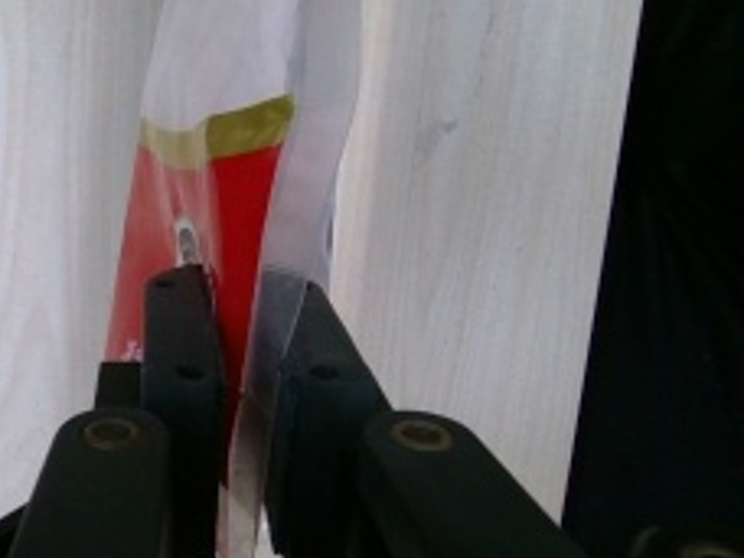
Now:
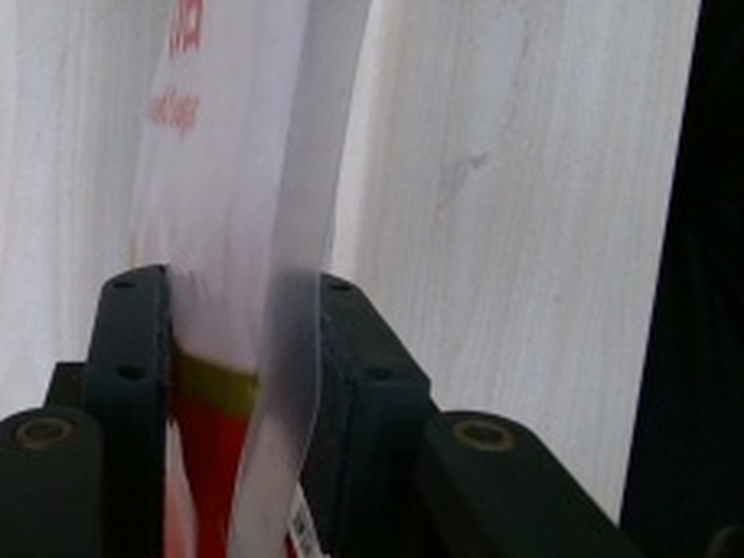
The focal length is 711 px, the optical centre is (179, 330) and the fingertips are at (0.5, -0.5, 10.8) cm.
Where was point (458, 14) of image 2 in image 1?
out of view
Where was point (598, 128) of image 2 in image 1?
[556, 95]
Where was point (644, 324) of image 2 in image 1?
[596, 271]
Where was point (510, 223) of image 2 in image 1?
[478, 182]
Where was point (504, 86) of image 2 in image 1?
[472, 57]
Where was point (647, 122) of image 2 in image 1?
[599, 89]
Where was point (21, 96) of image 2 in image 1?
[31, 70]
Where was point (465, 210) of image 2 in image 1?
[437, 171]
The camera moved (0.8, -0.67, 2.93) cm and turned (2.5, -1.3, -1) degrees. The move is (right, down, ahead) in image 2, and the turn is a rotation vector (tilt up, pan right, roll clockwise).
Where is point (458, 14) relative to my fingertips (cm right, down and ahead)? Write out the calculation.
In image 1: out of view, so can't triangulate
Estimated depth ~ 25.9 cm
Right of the camera ~ 10.3 cm
Down from the camera ~ -11.6 cm
From the fingertips = (right, down, depth) - fingertips = (10.3, -11.6, 25.9) - (0.5, -0.5, 10.8) = (9.8, -11.1, 15.1) cm
Is that point where the fingertips would close? no
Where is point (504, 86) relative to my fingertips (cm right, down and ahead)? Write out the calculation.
In image 1: (472, 57)
Lens distortion: small
With the camera's turn undone = (472, 57) rotated by (-2.5, 1.3, 1) degrees = (491, 95)
Disparity in x = 491 - 504 = -13 px
Pixels from centre = 491 - 179 = 312 px
Depth = (focal length * move right - pixels from centre * move ahead) / disparity = (711 * 0.8 - 312 * 2.93) / (-13) = (568.8 - 914.16) / (-13) = -345.36 / (-13) = 26.6 cm
Right of the camera = (x - centre x) * depth / focal length = (504 - 179) * 26.6 / 711 = 12.2 cm
Down from the camera = (y - centre y) * depth / focal length = (86 - 330) * 26.6 / 711 = -9.1 cm
From the fingertips = (right, down, depth) - fingertips = (12.2, -9.1, 26.6) - (0.5, -0.5, 10.8) = (11.7, -8.6, 15.8) cm
Is that point where the fingertips would close? no
